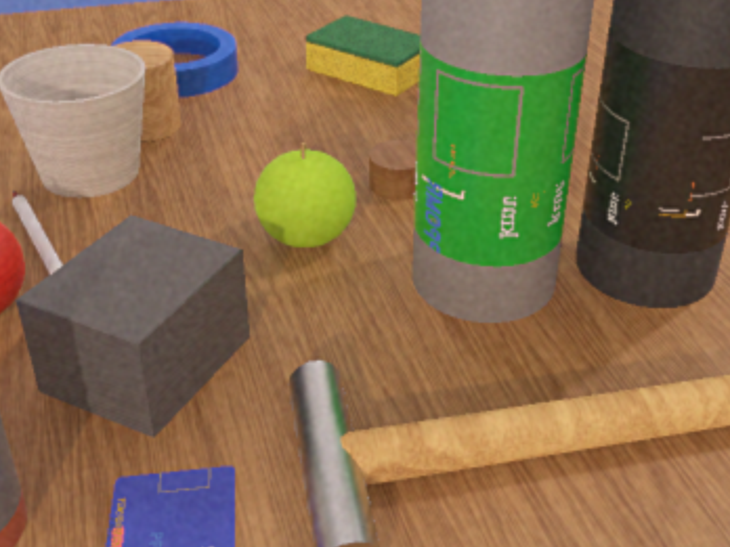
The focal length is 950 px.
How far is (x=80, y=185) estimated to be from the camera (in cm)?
64.3

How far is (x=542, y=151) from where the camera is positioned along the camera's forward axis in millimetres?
480

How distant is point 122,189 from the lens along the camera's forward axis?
0.66 meters

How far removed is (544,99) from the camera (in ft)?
1.51

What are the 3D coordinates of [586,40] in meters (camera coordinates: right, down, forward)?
(0.112, -0.117, 0.463)

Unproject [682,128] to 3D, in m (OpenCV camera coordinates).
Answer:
(0.167, -0.076, 0.481)

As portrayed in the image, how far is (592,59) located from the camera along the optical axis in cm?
84.0

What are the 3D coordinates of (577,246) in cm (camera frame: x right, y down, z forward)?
(13.4, -1.7, 58.4)

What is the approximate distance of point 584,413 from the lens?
45.0 centimetres

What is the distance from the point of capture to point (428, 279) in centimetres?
54.7

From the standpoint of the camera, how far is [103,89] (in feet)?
2.22

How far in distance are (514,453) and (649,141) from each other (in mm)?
181

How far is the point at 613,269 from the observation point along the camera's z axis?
550mm

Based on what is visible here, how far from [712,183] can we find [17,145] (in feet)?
1.60
